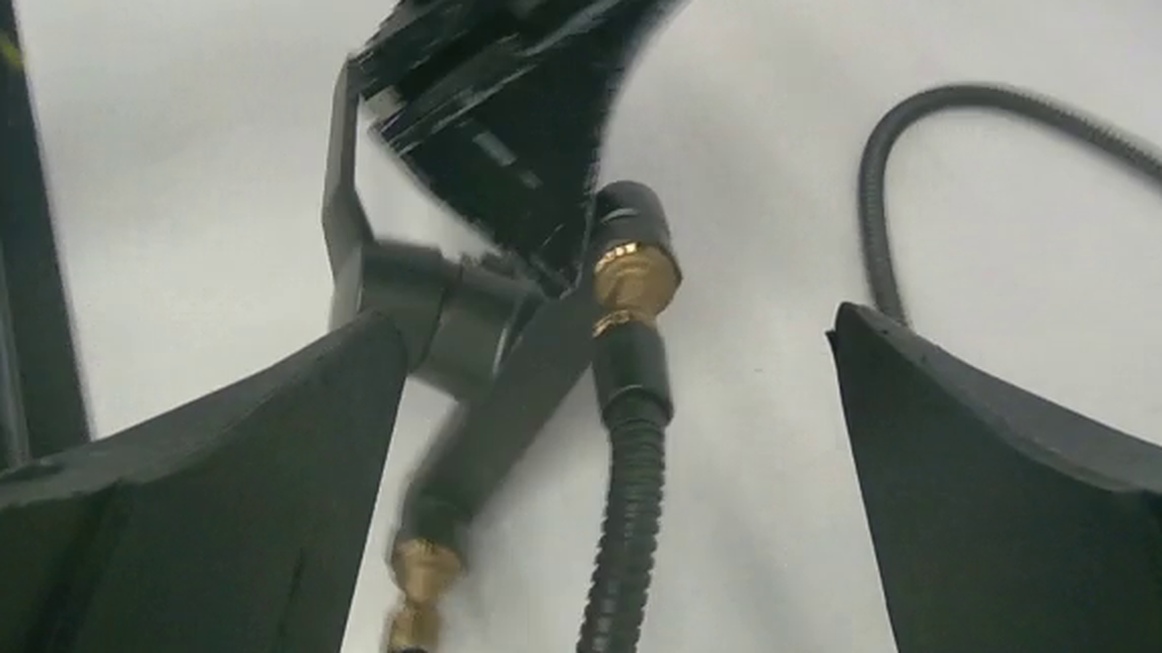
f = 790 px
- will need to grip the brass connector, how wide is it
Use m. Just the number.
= 0.025
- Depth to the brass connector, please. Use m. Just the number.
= 0.240
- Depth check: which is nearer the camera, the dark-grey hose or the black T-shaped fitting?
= dark-grey hose
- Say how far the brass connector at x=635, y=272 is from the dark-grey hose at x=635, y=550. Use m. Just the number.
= 0.082
